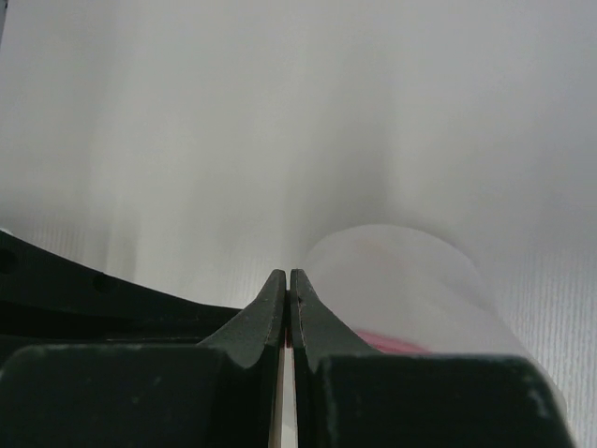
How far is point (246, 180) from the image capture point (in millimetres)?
385

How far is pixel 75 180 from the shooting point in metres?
0.493

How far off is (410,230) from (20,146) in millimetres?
588

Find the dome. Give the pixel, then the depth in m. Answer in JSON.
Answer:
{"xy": [401, 281], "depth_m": 0.312}

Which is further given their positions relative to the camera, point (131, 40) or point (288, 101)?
point (131, 40)

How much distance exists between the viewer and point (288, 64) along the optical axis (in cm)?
38.5

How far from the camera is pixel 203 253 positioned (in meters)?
0.394

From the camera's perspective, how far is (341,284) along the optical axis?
334 millimetres

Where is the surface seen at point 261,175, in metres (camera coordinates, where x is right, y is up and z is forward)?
(-0.038, 0.050, 0.379)

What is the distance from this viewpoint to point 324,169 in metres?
0.352

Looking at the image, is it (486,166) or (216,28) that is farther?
(216,28)

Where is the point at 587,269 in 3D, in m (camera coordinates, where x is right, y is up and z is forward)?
(0.208, -0.033, 0.261)

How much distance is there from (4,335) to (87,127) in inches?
18.40

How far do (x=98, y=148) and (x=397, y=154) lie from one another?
0.388 m

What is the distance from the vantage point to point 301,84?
375 mm

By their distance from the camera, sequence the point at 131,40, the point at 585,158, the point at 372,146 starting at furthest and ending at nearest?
the point at 131,40 → the point at 372,146 → the point at 585,158

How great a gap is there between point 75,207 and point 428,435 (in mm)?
553

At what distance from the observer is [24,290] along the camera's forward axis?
11.2 centimetres
